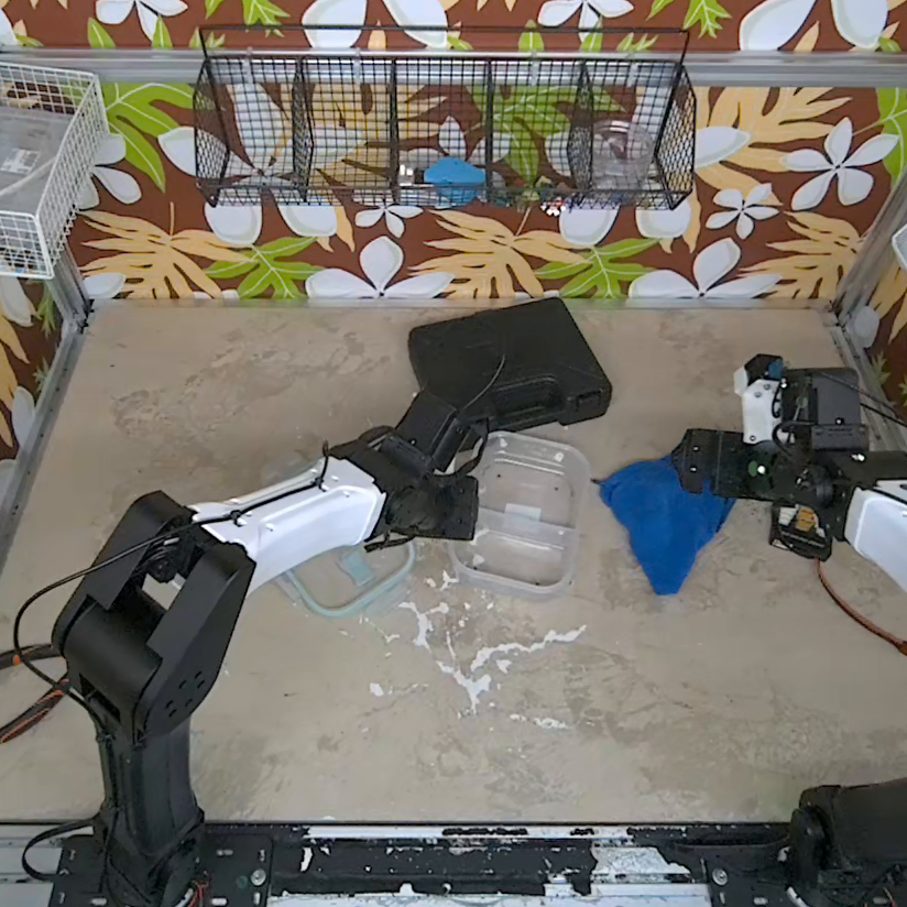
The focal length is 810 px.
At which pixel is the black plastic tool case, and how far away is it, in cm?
(533, 363), 109.0 cm
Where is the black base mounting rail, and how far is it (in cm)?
(217, 871), 75.6 cm
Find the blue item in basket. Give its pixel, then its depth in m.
(459, 182), 0.958 m
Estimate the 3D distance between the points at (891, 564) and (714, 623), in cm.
37.3
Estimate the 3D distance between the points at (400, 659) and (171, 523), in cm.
45.8
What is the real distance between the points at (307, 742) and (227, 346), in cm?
57.5
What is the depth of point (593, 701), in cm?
86.3
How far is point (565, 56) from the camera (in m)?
0.929
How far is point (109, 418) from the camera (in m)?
1.099
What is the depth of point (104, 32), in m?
0.932
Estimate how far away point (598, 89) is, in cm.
95.8
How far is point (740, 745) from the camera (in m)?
0.835
